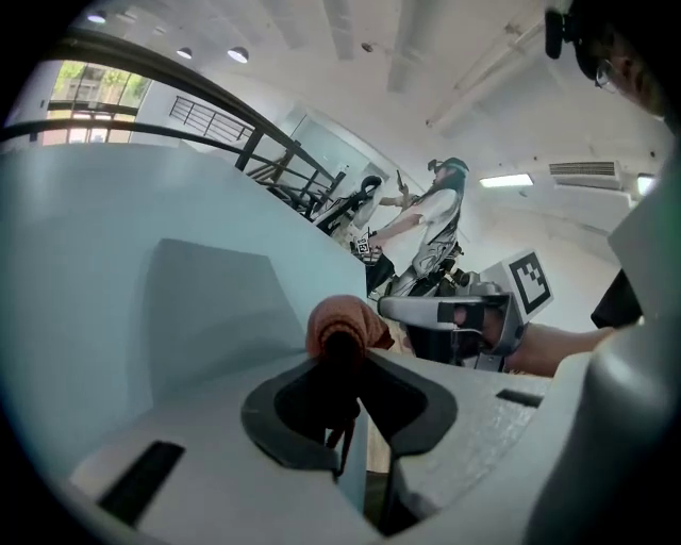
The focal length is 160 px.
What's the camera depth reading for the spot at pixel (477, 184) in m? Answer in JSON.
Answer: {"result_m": 2.94}
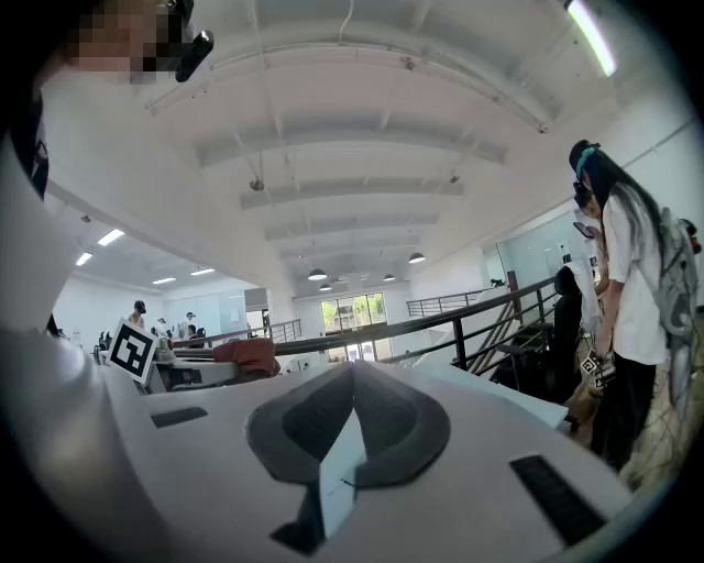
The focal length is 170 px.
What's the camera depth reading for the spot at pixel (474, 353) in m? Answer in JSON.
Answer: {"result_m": 1.19}
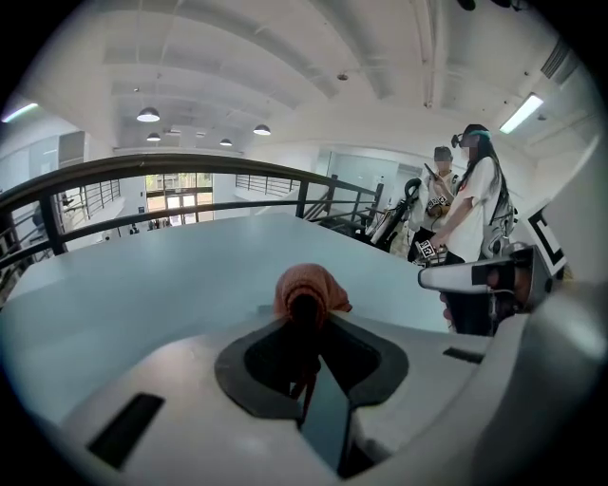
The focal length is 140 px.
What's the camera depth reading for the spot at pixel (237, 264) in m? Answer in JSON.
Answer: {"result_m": 0.31}
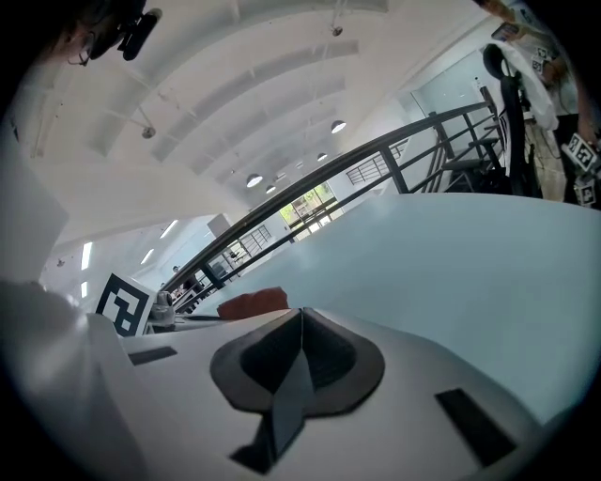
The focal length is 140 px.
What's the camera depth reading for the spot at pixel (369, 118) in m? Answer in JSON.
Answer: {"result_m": 3.62}
